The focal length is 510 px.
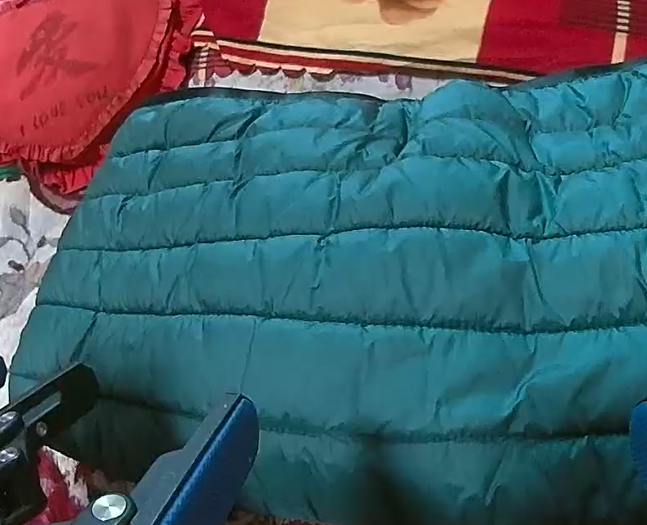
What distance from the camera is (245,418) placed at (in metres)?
0.12

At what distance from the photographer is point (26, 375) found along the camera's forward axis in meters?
0.26

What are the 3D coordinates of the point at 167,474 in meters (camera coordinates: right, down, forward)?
(-0.033, 0.042, 0.093)

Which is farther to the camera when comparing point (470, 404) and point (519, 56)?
point (519, 56)

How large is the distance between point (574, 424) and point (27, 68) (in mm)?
727

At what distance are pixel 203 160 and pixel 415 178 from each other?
137mm

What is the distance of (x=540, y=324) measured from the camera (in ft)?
0.58

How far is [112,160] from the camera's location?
13.61 inches

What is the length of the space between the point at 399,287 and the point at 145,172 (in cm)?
20.3

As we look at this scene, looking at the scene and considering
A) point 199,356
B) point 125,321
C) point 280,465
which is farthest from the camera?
point 125,321

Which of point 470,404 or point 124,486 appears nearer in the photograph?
point 470,404

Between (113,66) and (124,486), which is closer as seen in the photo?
(124,486)

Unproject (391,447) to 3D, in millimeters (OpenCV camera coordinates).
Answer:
(22, 65, 168)

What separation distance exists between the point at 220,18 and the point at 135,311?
477 millimetres

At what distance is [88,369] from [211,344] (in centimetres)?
5.6

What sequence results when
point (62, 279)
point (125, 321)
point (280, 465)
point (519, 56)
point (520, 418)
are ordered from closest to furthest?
point (520, 418), point (280, 465), point (125, 321), point (62, 279), point (519, 56)

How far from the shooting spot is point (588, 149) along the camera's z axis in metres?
0.22

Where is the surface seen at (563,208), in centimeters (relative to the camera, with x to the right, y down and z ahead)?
(10.4, -2.4, 20.1)

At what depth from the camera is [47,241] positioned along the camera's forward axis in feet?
1.89

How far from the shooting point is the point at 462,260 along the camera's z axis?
19.4 cm

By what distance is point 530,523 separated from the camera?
5.96 inches

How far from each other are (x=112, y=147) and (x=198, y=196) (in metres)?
0.14

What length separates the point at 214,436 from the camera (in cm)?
10.6
